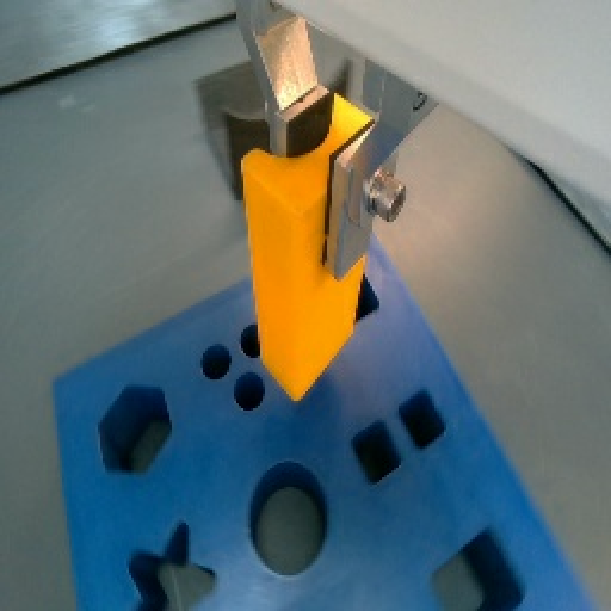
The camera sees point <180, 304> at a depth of 12.2 inches.
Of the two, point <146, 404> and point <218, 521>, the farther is point <146, 404>.
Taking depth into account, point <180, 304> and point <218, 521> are 6.0 inches apart.
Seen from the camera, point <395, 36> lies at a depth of 2.9 inches.
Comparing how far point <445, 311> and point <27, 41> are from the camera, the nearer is point <445, 311>.
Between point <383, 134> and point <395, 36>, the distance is 1.6 inches.
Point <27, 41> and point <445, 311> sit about 19.9 inches from each other.
